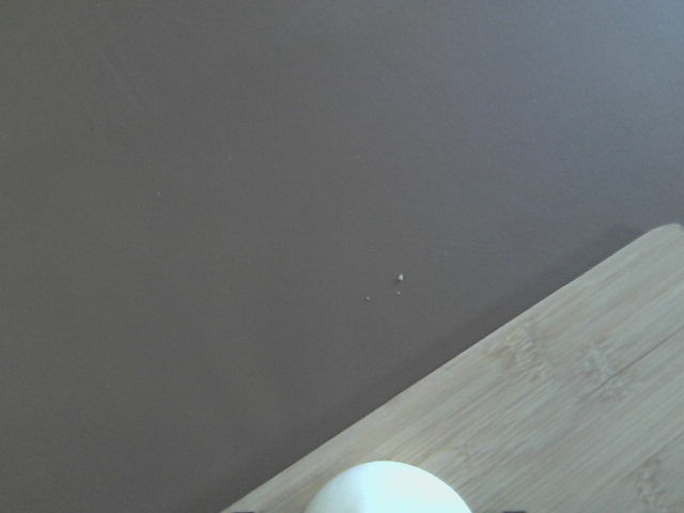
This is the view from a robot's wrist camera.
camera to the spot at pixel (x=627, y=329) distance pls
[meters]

0.187 meters, roughly.

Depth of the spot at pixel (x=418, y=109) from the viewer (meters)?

Looks like 0.210 meters.

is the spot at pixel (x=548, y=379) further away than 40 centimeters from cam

nope

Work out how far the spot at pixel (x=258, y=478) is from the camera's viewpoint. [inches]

It's roughly 7.0 inches from the lens.

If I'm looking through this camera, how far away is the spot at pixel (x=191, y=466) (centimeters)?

It's roughly 17.7 centimeters from the lens.

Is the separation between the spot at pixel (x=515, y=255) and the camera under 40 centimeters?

yep

